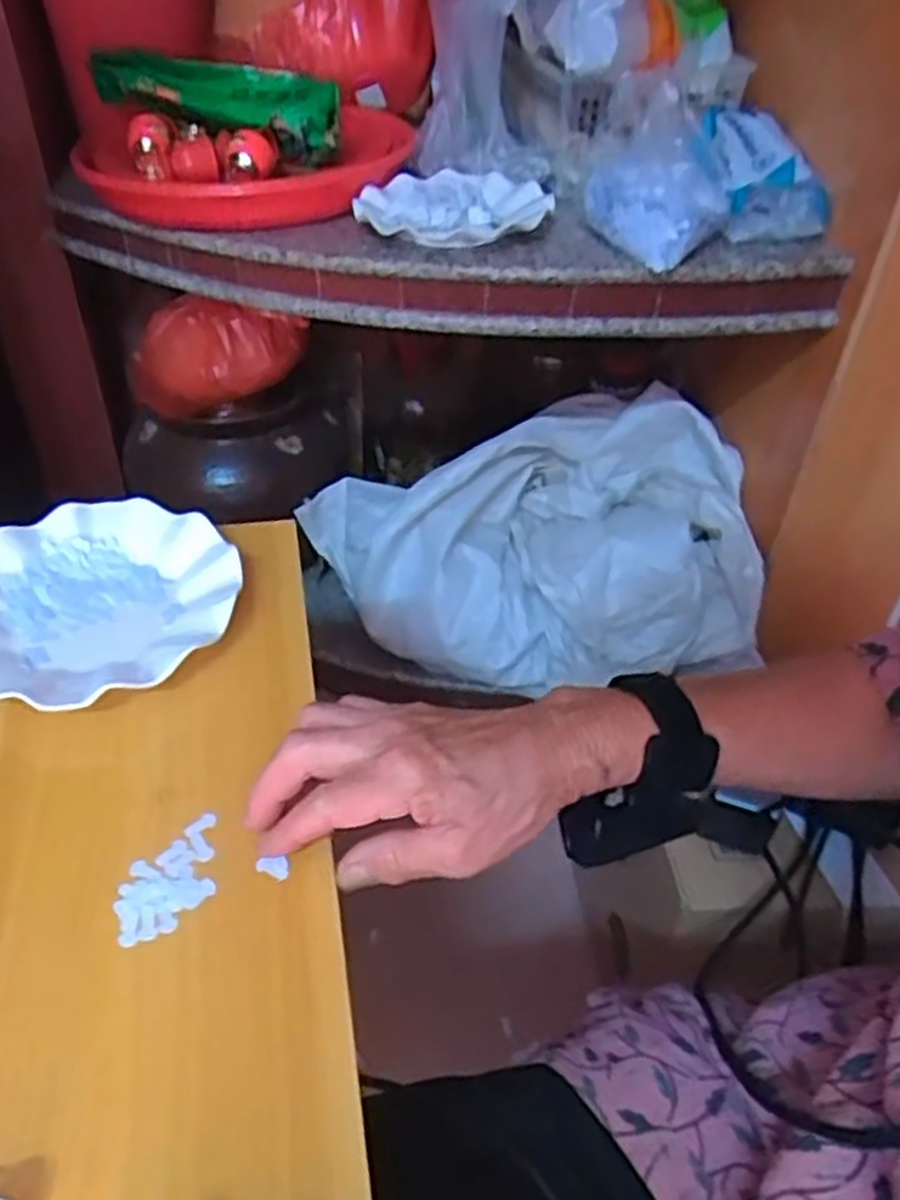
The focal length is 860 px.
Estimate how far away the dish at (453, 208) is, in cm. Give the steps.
Opposite edges: (351, 208), (555, 208)
True size ≈ 19.5 cm
Apparent size = 555 − 351 = 204 px
Distance from the camera = focal length × true size / apparent size = 860 × 19.5 / 204 = 82.2 cm
